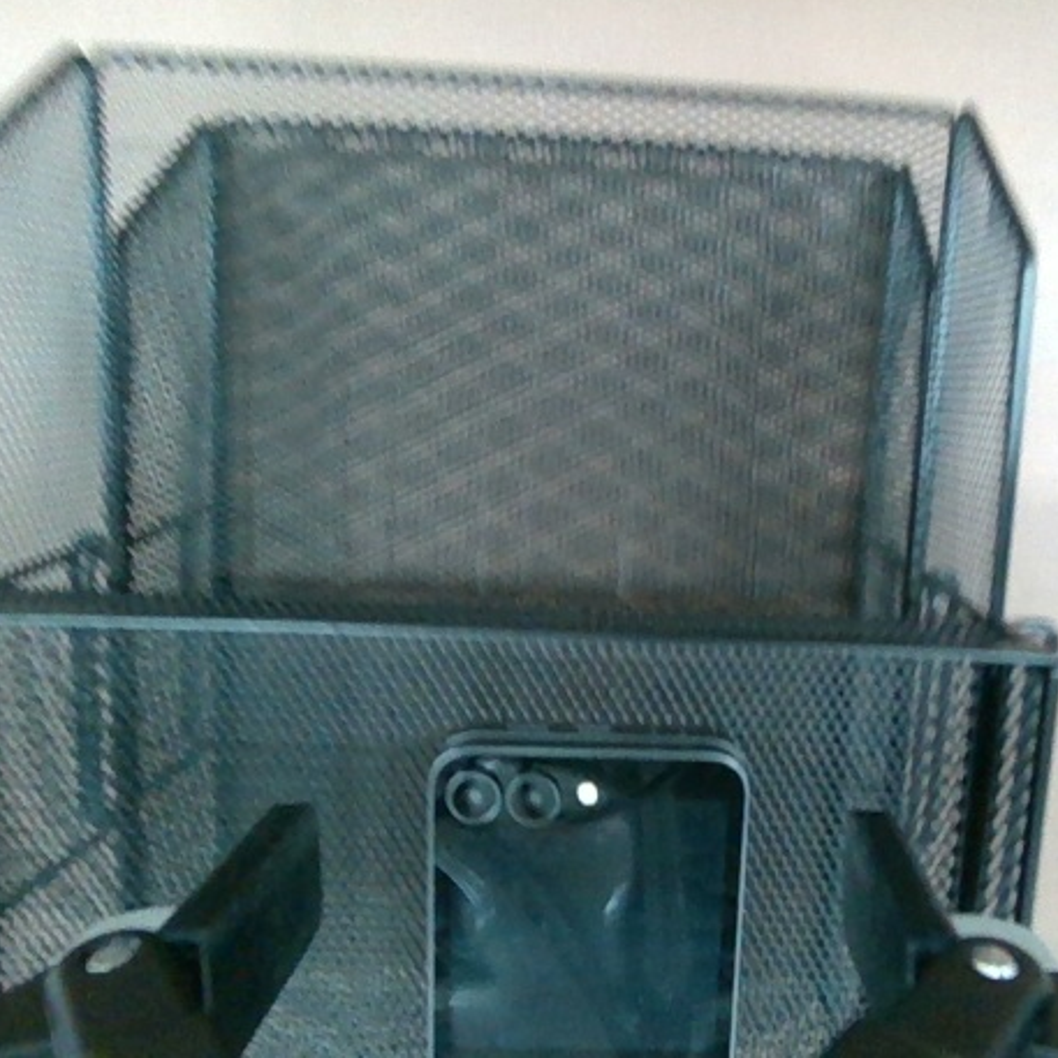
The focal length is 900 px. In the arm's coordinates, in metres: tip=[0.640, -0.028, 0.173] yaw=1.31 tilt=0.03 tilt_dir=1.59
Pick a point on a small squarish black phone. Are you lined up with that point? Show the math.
Small squarish black phone: pixel (589, 850)
Going straight down, the gripper lands at: (594, 757)
Offset right in the image ≈ -0.002 m
Offset up in the image ≈ -0.022 m
Image right, in the arm's axes = (cos(yaw), sin(yaw)) = (cos(1.31), sin(1.31)) = (0.258, 0.966)
Image up, in the arm's axes = (-sin(yaw), cos(yaw)) = (-0.966, 0.258)
Move = offset right × image right + offset up × image up = -0.002 × (0.258, 0.966) + (-0.022) × (-0.966, 0.258) = (0.021, -0.008) m
Goal = tip + move = (0.640, -0.028) + (0.021, -0.008) = (0.661, -0.036) m
Length of the move = √(0.021² + (-0.008)²) = 0.022 m
Lined up (within 0.02 m)? 0.022 ≥ 0.02, so no
